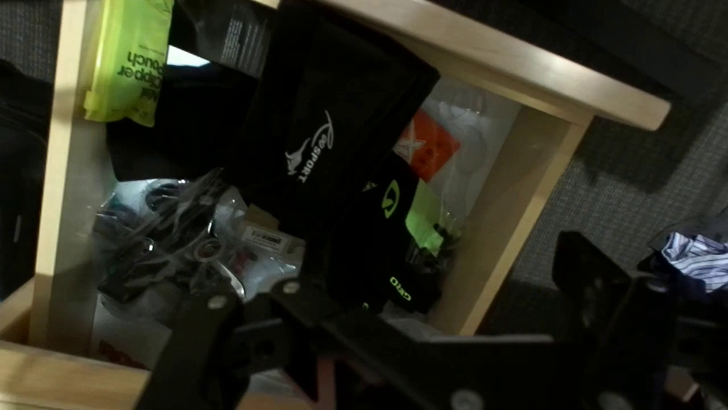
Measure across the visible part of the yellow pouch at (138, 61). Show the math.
Real span ≈ 4.7 cm
Edges: (96, 53), (164, 67)
Span in the image = √((164 − 96)² + (67 − 53)²) = 69 px
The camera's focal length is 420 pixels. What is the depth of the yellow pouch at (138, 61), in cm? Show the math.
Distance = focal length × real span / span in the image = 420 × 4.7 / 69 = 28.6 cm
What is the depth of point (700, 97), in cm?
94.0
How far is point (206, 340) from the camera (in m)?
0.093
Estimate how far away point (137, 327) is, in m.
0.375
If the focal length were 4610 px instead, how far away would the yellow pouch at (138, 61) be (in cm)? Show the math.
Distance = focal length × real span / span in the image = 4610 × 4.7 / 69 = 314.0 cm
